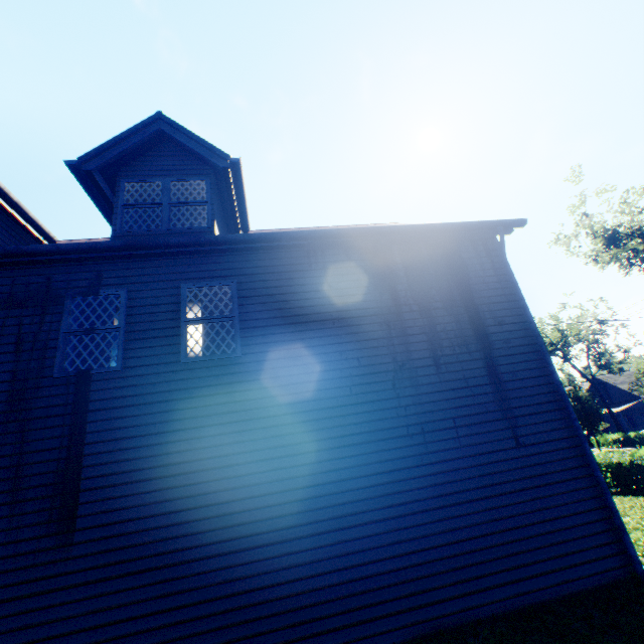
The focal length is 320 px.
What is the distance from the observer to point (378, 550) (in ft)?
16.2

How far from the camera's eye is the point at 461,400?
6.02 meters

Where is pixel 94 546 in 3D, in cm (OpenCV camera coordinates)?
(-322, 318, 455)

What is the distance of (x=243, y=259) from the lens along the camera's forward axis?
21.9 feet

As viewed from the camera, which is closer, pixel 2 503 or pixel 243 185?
pixel 2 503

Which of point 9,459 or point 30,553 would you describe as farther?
point 9,459

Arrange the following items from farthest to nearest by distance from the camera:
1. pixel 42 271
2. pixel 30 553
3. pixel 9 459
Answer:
pixel 42 271
pixel 9 459
pixel 30 553

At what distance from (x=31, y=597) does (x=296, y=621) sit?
3.54m

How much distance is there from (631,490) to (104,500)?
21.1 metres

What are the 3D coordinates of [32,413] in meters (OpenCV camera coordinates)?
(-4.60, 1.45, 5.12)

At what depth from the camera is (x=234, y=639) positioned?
434cm

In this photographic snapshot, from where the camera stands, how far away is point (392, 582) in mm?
4797

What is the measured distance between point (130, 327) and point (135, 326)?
86 millimetres

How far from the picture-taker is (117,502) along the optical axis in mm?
4789

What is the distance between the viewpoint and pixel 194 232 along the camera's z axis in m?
7.03

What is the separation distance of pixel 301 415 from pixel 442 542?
9.74 feet

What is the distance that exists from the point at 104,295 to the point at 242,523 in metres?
4.69

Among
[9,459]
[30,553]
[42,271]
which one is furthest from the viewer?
[42,271]

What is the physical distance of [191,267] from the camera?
6461 millimetres

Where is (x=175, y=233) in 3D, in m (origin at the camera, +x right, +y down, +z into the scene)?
(-3.17, -1.90, 6.96)

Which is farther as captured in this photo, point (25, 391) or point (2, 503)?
point (25, 391)

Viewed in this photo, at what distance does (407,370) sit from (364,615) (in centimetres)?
374

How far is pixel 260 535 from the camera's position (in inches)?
190
